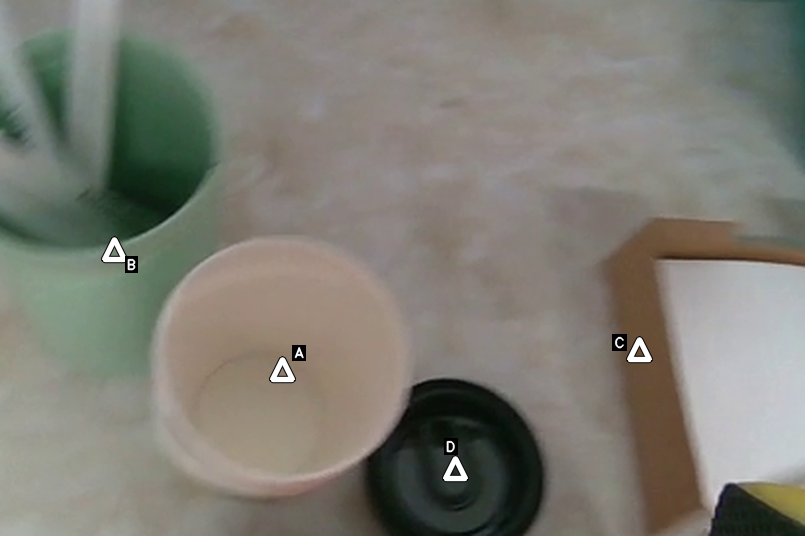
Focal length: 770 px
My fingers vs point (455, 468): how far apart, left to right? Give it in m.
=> 0.063 right
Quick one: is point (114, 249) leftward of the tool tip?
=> yep
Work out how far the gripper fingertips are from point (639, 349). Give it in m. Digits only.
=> 0.390
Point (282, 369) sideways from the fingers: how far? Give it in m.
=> 0.023 left
